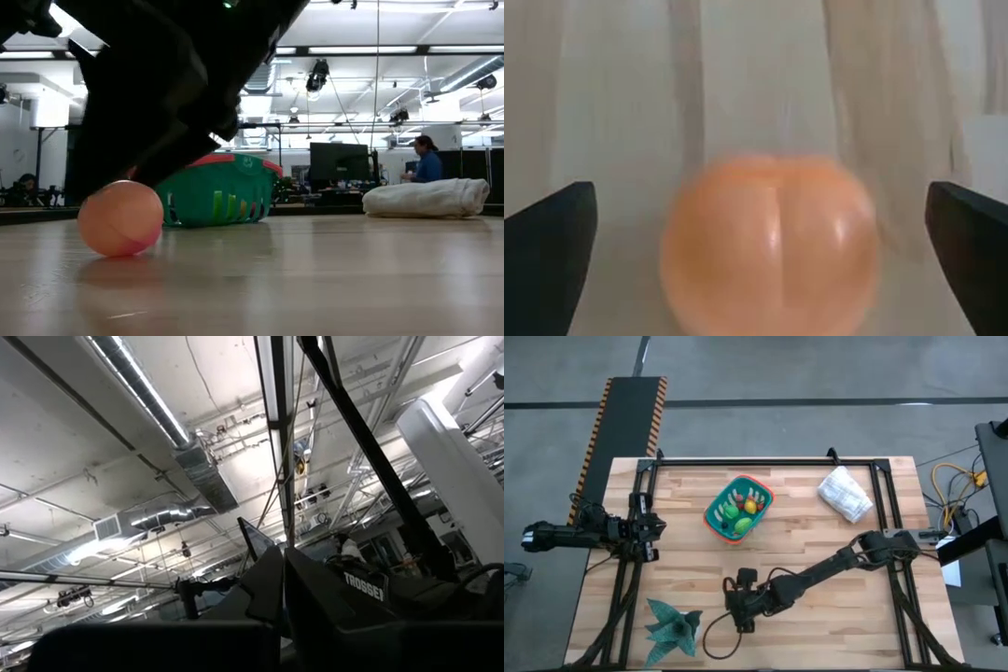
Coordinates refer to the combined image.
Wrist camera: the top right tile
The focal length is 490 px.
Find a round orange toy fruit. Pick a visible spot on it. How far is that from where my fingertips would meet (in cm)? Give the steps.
Where the fingertips would meet: pixel (778, 206), depth ≈ 10.9 cm
Round orange toy fruit: pixel (768, 249), depth ≈ 10.4 cm
Forward = object depth - fingertip depth = 10.4 - 10.9 = -0.5 cm
Right of the fingertips ≈ -0.3 cm
Down from the fingertips ≈ 0.8 cm
Straight-line distance = √(forward² + right² + down²) = √((-0.5)² + (-0.3)² + 0.8²) = 1.0 cm
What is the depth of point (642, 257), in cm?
13.9
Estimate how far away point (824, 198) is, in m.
0.110
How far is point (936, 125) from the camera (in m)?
0.163
